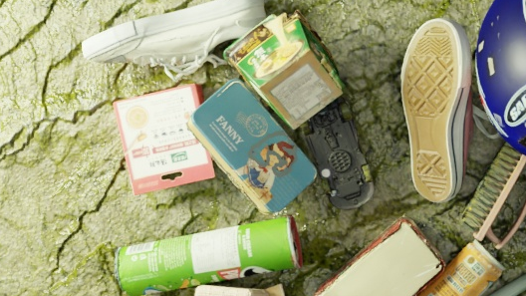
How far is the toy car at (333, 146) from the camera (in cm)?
119.8
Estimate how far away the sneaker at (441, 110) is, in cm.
116.5
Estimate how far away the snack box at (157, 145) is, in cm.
121.0
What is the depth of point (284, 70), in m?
1.091
